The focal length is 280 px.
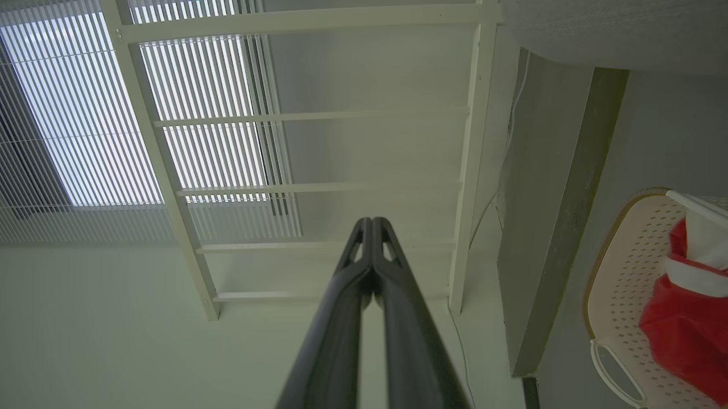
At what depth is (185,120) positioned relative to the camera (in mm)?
813

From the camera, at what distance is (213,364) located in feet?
3.202

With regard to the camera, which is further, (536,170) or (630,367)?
(536,170)

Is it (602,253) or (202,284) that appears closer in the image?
(602,253)

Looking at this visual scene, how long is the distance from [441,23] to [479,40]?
94 millimetres

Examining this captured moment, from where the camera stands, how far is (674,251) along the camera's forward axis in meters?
0.392

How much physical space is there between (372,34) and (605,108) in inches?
24.99

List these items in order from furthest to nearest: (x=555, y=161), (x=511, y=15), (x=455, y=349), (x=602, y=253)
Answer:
(x=455, y=349) → (x=555, y=161) → (x=602, y=253) → (x=511, y=15)

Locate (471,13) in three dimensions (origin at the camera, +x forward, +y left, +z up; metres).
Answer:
(0.599, -0.224, 0.415)

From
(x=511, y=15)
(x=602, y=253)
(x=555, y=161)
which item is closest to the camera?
(x=511, y=15)

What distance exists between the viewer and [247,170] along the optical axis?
926mm

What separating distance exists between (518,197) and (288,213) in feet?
2.528

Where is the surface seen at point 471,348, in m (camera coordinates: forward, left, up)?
(0.915, -0.337, -0.474)

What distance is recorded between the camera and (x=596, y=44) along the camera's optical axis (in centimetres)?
24.2

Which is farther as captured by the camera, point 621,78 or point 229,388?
point 229,388

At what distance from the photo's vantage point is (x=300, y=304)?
1058mm

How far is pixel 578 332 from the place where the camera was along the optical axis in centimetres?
69.2

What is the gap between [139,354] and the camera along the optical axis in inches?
39.25

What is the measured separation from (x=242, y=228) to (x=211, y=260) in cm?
20.7

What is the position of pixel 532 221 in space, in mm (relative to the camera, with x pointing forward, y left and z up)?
(763, -448, -48)

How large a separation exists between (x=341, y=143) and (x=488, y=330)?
812 millimetres

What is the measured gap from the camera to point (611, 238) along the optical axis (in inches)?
16.61

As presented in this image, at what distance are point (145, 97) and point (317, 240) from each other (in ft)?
2.293
